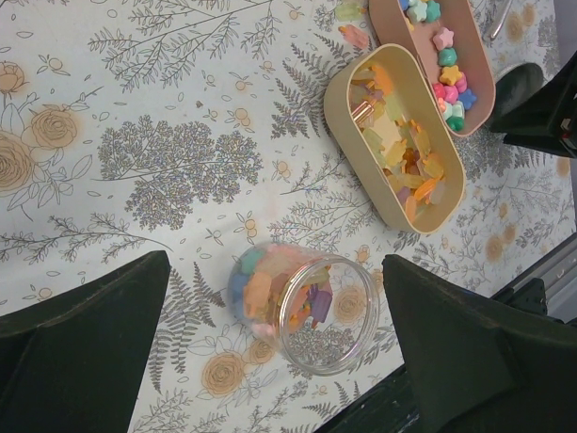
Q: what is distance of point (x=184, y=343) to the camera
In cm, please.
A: 30.5 cm
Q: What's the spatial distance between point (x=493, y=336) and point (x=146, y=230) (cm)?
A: 25.8 cm
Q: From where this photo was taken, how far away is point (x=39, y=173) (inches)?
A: 9.7 in
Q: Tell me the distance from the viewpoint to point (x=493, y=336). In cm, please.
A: 7.5 cm
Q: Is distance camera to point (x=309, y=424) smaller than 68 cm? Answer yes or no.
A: Yes
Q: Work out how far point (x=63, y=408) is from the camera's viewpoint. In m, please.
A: 0.077 m
